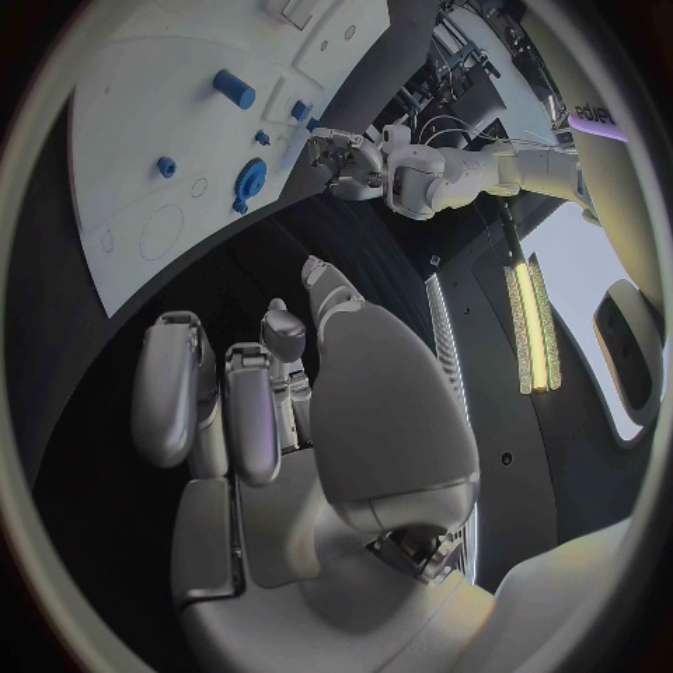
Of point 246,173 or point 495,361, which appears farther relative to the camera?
point 495,361

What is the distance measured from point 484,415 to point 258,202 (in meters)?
1.698

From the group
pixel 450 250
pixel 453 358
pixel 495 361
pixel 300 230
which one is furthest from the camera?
pixel 450 250

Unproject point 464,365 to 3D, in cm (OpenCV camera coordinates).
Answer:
(126.9, 22.3, 153.2)

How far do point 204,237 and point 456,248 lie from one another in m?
3.457

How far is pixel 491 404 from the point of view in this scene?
112.1 cm

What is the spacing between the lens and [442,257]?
2.751m

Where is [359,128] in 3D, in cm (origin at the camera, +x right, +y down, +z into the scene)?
(9.3, -54.0, 47.1)

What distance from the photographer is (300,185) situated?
47.6 cm

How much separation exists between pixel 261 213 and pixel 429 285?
3079 mm

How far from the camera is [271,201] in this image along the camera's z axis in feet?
1.256

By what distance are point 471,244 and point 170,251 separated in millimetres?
3460

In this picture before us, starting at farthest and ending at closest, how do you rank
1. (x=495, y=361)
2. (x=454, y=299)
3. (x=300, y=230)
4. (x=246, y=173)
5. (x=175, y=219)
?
(x=454, y=299)
(x=495, y=361)
(x=300, y=230)
(x=246, y=173)
(x=175, y=219)

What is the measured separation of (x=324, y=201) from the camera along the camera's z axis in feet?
4.602

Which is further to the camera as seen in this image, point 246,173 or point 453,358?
point 453,358

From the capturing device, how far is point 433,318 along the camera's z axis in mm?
2323

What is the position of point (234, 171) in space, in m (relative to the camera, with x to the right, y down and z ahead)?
(-0.135, -0.184, 0.208)

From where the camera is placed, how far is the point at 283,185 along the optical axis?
38.6cm

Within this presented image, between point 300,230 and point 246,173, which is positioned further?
point 300,230

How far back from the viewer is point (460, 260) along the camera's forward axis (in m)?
2.464

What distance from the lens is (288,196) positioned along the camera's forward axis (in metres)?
0.459

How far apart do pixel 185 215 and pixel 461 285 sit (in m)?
2.803
